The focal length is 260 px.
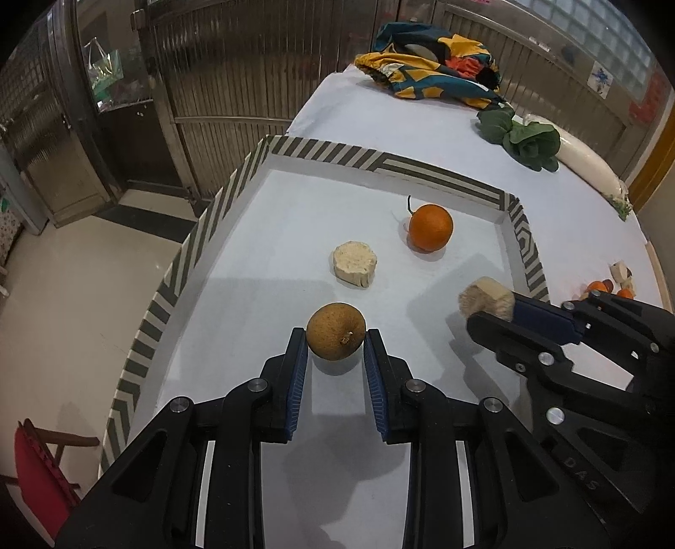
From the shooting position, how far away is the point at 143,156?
1.035 meters

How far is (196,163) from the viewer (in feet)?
2.943

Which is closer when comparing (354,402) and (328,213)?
(354,402)

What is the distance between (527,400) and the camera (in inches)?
4.64

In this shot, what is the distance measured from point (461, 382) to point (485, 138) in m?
0.352

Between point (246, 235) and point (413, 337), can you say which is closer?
point (413, 337)

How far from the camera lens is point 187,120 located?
2.347 ft

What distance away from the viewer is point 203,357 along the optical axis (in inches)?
5.12

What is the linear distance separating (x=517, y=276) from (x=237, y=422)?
20.1 cm

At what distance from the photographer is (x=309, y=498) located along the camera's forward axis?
9.6 centimetres

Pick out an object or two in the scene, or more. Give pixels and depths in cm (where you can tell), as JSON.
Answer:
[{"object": "striped-rim tray", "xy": [438, 175], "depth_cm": 18.7}, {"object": "brown round fruit", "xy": [336, 330], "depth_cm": 10.8}, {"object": "white radish", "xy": [591, 162]}, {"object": "pale chunk", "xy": [354, 263], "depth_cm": 15.2}, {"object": "colourful cloth", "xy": [434, 63], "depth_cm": 31.0}]

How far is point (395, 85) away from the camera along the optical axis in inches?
12.88

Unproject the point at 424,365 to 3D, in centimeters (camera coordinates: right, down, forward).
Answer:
(5.2, 5.2, 13.8)

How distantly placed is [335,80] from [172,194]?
126.3cm

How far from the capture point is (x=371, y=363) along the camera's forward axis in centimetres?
9.8

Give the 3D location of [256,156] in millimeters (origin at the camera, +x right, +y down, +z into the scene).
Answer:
(-62, -95, 185)

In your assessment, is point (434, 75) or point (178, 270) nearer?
point (178, 270)

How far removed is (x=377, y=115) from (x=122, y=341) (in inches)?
47.99
